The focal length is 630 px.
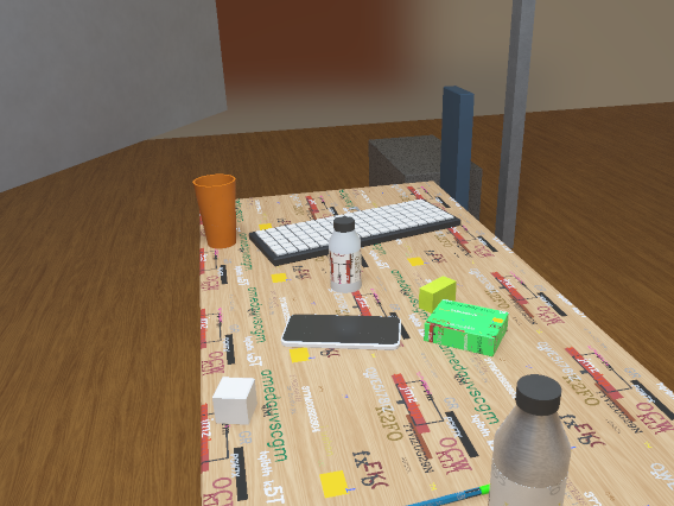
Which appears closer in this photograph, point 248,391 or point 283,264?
point 248,391

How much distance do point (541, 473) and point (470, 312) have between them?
14.90 inches

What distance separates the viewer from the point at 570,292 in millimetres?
2500

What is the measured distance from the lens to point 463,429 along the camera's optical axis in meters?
0.630

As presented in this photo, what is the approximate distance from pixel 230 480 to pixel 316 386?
0.159 meters

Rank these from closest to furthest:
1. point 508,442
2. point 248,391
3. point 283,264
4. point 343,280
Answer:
point 508,442 → point 248,391 → point 343,280 → point 283,264

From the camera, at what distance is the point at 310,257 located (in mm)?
1023

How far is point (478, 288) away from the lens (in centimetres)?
91.1

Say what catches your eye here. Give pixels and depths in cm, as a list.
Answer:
- box [466,327]: 76.1 cm
- bottle [528,470]: 42.3 cm
- block [235,400]: 63.9 cm
- keyboard [367,227]: 109.8 cm

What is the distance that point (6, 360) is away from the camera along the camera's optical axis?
220.6 cm

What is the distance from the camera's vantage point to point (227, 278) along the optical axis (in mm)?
971

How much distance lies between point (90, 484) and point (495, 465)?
1486 mm

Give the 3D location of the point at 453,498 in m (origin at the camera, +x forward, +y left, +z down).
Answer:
(0.540, -0.102, 0.214)

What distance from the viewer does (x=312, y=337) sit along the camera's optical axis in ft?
2.583

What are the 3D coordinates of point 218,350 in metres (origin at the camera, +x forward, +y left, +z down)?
(0.783, 0.147, 0.122)

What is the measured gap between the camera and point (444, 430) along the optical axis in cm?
63.0

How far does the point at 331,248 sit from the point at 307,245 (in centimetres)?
14.7
